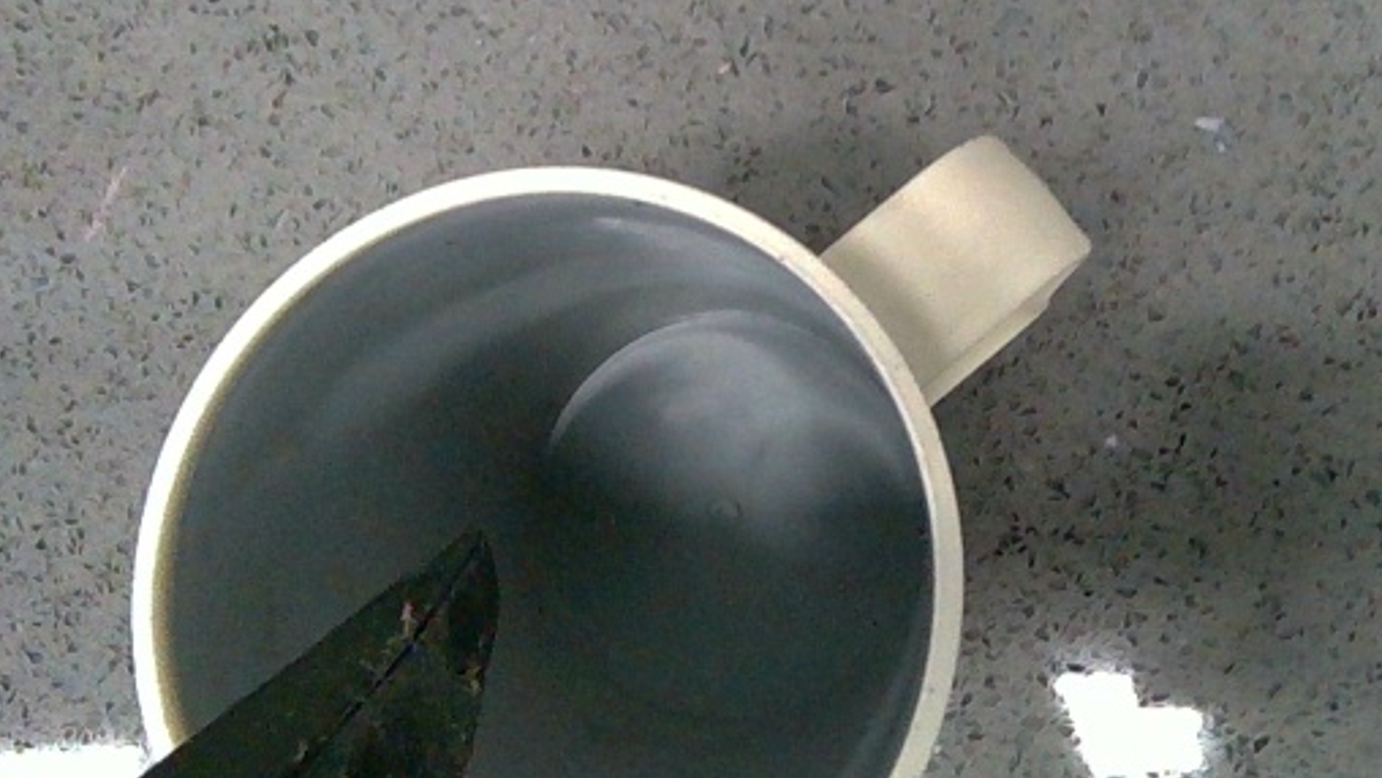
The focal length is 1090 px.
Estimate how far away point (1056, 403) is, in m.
0.194
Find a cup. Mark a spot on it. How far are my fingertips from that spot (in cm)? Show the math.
Where the fingertips would meet: at (919, 555), depth ≈ 10.0 cm
Cup: at (588, 365), depth ≈ 19.8 cm
Forward = object depth − fingertip depth = 19.8 − 10.0 = 9.8 cm
Right of the fingertips ≈ -5.3 cm
Down from the fingertips ≈ -1.3 cm
Straight-line distance = √(forward² + right² + down²) = √(9.8² + (-5.3)² + (-1.3)²) = 11.2 cm
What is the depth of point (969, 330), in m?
0.116
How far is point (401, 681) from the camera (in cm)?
8.0
